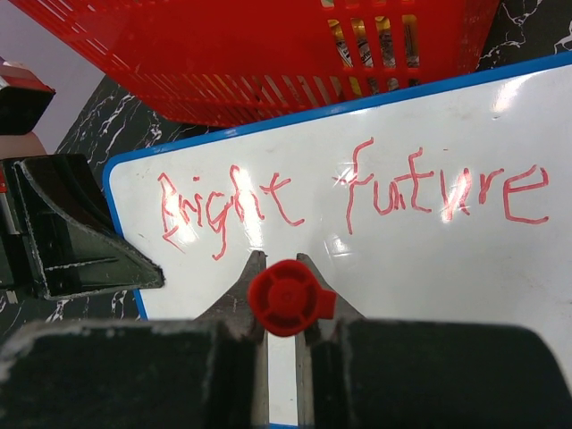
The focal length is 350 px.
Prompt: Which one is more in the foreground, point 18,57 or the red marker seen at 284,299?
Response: red marker seen at 284,299

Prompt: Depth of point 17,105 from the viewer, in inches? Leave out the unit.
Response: 9.1

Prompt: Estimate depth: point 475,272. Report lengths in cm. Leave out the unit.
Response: 18.1

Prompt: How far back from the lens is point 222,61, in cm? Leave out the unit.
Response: 29.5

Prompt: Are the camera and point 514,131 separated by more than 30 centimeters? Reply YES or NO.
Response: NO

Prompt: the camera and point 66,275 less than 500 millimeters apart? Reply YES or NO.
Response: YES

